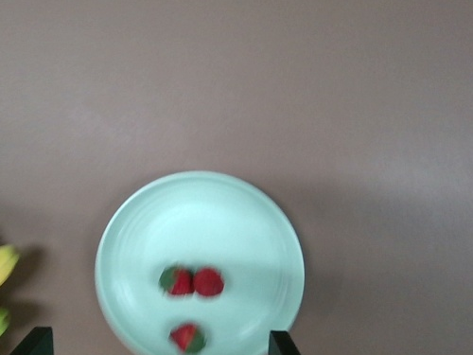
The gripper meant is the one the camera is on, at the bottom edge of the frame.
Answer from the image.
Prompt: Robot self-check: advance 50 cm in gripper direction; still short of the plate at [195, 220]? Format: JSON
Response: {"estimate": false}

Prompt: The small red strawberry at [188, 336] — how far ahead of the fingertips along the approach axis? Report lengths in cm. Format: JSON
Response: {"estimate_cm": 19.3}

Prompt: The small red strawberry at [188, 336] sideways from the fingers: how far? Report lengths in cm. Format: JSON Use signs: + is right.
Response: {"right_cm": 1.4}

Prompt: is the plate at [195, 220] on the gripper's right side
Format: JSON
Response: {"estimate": true}

